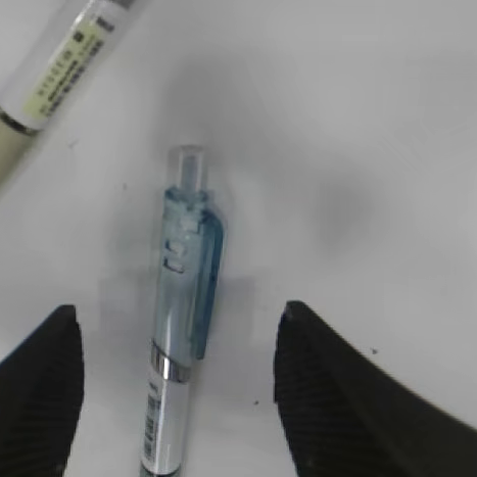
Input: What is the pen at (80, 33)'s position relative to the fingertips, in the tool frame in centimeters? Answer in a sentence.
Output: To touch the pen at (80, 33), the robot must shift its gripper 2.0 centimetres left, 6.4 centimetres up and 1.4 centimetres forward.
